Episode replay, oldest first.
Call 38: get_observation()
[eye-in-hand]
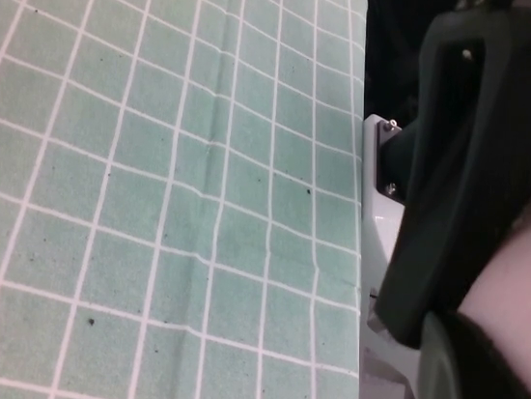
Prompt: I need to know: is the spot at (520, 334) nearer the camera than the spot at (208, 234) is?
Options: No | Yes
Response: Yes

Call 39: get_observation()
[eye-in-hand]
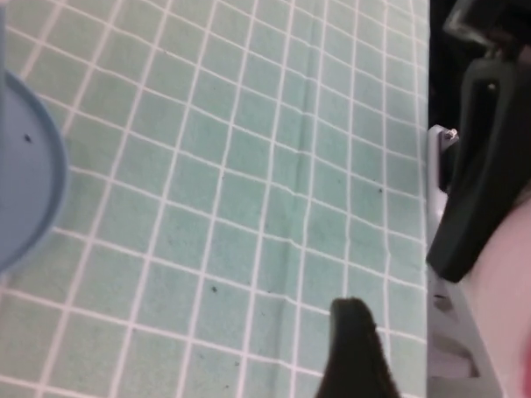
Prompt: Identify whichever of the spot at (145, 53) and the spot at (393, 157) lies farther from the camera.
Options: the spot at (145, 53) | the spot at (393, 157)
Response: the spot at (393, 157)

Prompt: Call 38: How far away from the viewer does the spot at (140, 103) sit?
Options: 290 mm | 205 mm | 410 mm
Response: 410 mm

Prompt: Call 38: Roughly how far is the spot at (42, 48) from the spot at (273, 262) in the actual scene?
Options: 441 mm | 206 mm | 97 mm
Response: 206 mm

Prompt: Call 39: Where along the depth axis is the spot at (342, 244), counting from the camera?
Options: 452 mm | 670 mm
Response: 452 mm

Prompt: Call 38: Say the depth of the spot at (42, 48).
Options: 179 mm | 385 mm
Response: 385 mm

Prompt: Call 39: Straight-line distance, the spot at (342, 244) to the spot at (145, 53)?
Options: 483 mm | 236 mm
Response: 236 mm

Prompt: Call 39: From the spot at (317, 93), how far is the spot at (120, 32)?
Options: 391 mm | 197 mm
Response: 197 mm

